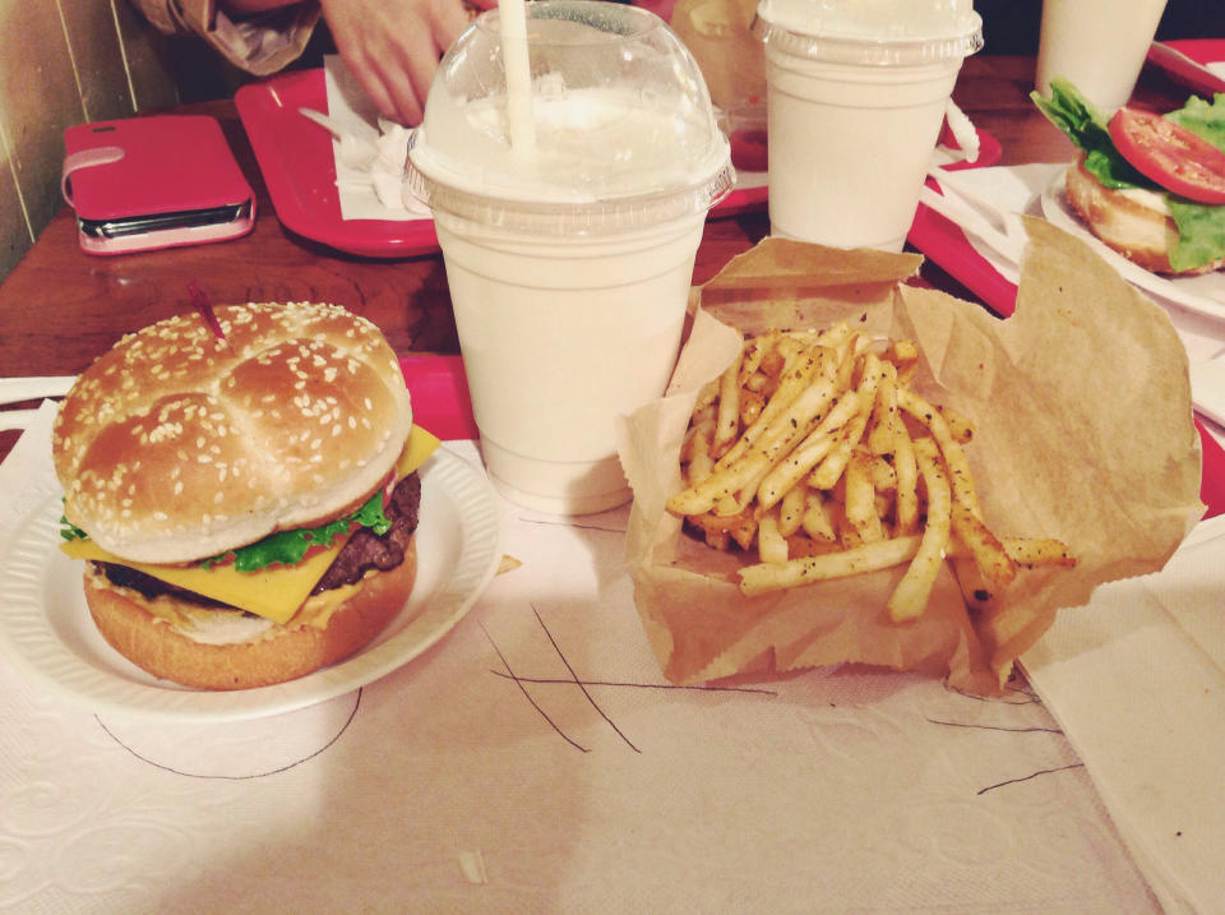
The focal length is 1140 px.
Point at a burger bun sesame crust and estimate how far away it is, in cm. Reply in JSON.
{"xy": [229, 430], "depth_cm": 33.5}
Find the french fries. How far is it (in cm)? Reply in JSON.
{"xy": [840, 474], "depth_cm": 35.4}
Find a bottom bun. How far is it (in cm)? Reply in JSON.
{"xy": [257, 651], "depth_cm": 34.6}
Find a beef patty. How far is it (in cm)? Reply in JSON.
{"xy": [337, 572], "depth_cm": 36.1}
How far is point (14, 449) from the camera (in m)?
0.413
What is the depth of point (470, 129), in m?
0.352
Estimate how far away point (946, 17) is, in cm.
45.8
